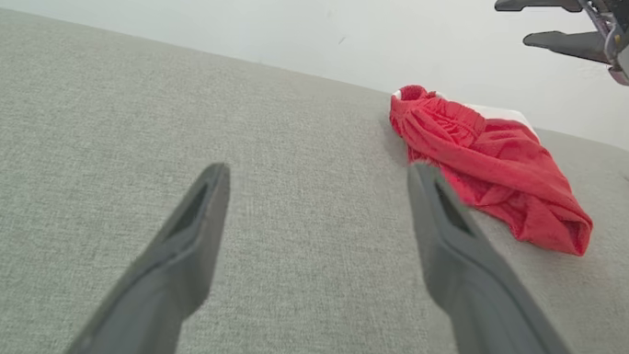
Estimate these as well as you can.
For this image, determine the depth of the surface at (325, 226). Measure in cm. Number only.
26.9
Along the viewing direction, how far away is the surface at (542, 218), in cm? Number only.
30.6
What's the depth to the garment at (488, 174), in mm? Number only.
312
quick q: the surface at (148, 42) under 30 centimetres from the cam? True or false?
False.
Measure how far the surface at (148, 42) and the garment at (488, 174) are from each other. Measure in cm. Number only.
34.4
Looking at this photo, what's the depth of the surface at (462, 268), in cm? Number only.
7.4
